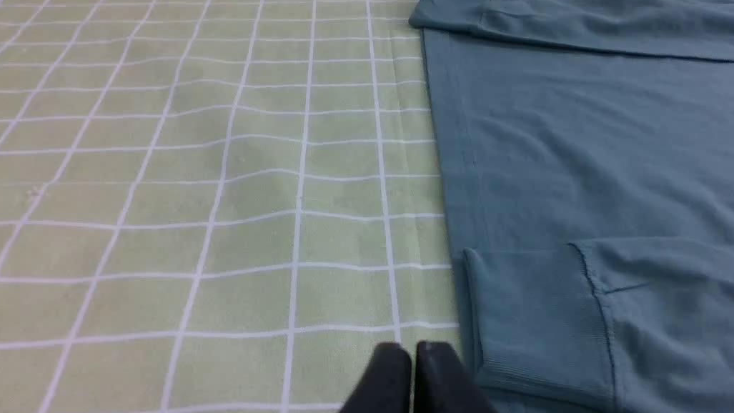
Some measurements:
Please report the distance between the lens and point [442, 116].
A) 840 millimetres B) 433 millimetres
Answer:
B
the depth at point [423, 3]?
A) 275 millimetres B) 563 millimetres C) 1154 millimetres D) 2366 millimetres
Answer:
B
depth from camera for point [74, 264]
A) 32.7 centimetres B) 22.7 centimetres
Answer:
A
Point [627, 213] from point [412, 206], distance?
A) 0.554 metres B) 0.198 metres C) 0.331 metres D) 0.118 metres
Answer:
D
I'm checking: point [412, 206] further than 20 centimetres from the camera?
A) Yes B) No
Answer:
A
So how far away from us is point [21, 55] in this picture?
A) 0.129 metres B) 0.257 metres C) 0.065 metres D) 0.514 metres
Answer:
D
